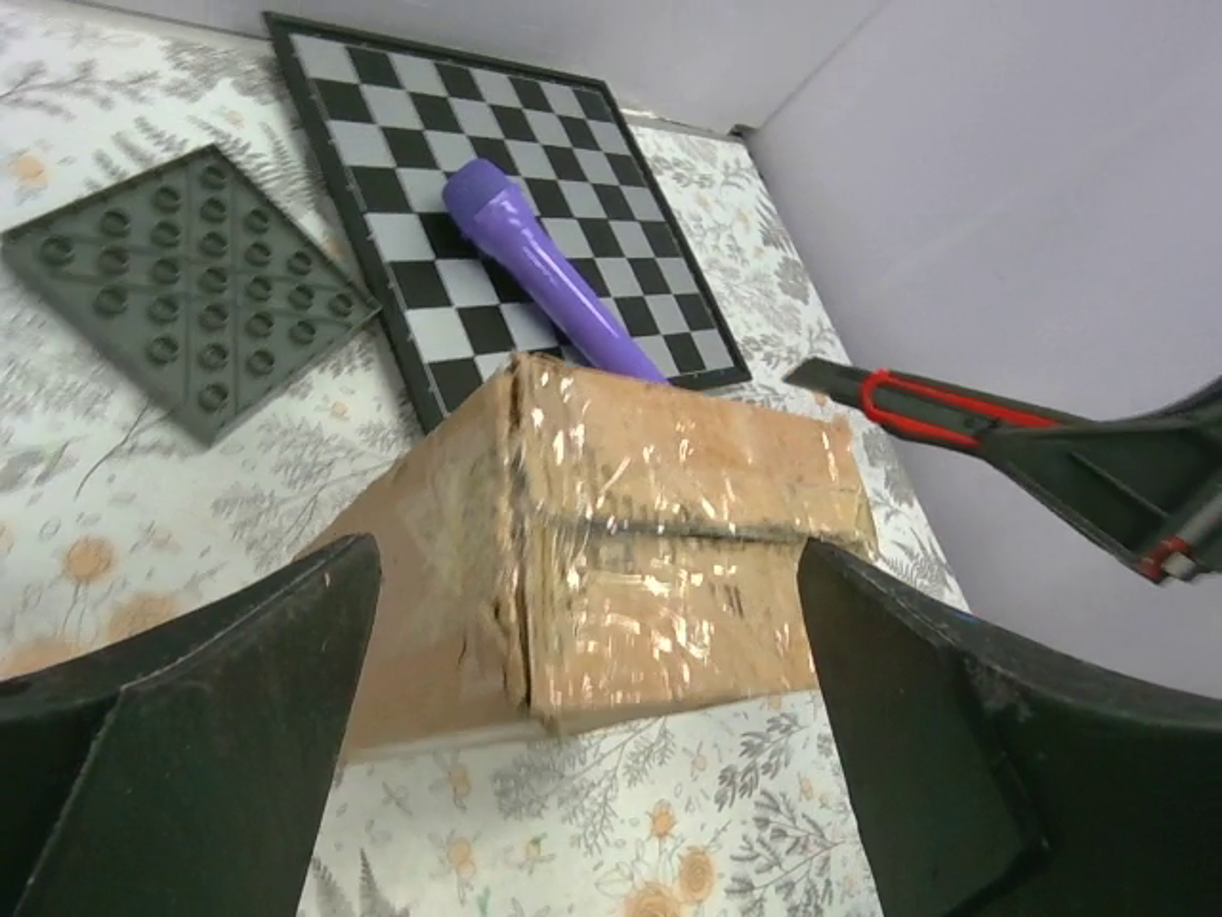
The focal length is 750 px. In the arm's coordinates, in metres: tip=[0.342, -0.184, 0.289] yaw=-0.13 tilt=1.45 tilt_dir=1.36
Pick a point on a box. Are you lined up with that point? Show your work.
Box: pixel (592, 535)
Where the gripper would land, going straight down: (247, 753)
Error right in the picture ≈ 0.033 m
Error up in the picture ≈ 0.032 m
Picture right, in the arm's axes = (cos(yaw), sin(yaw)) = (cos(-0.13), sin(-0.13)) = (0.992, -0.130)
Picture up, in the arm's axes = (-sin(yaw), cos(yaw)) = (0.130, 0.992)
Move = error right * picture right + error up * picture up = 0.033 * (0.992, -0.130) + 0.032 * (0.130, 0.992) = (0.037, 0.027) m
Target = tip + move = (0.342, -0.184) + (0.037, 0.027) = (0.379, -0.157) m
Length of the move = sqrt(0.037^2 + 0.027^2) = 0.046 m
Lined up (within 0.02 m)? 0.046 >= 0.02, so no
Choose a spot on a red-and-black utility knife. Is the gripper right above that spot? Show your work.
Red-and-black utility knife: pixel (1135, 482)
Where the gripper would land, going straight down: (247, 753)
Error right in the picture ≈ 0.281 m
Error up in the picture ≈ 0.105 m
Picture right, in the arm's axes = (cos(yaw), sin(yaw)) = (cos(-0.13), sin(-0.13)) = (0.992, -0.130)
Picture up, in the arm's axes = (-sin(yaw), cos(yaw)) = (0.130, 0.992)
Move = error right * picture right + error up * picture up = 0.281 * (0.992, -0.130) + 0.105 * (0.130, 0.992) = (0.292, 0.068) m
Target = tip + move = (0.342, -0.184) + (0.292, 0.068) = (0.634, -0.116) m
Length of the move = sqrt(0.292^2 + 0.068^2) = 0.300 m
Lined up (within 0.02 m)? 0.300 >= 0.02, so no
